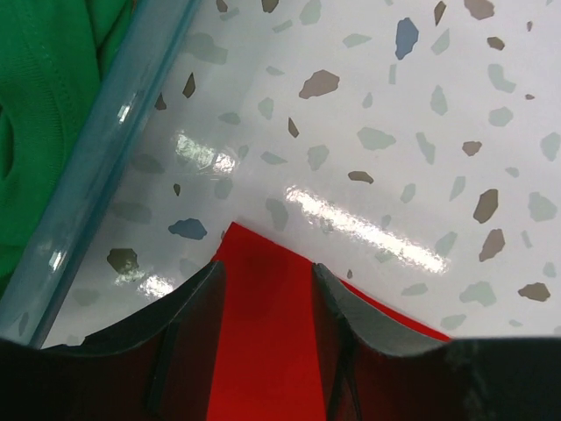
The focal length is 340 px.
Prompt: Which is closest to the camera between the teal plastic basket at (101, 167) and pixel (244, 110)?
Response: the teal plastic basket at (101, 167)

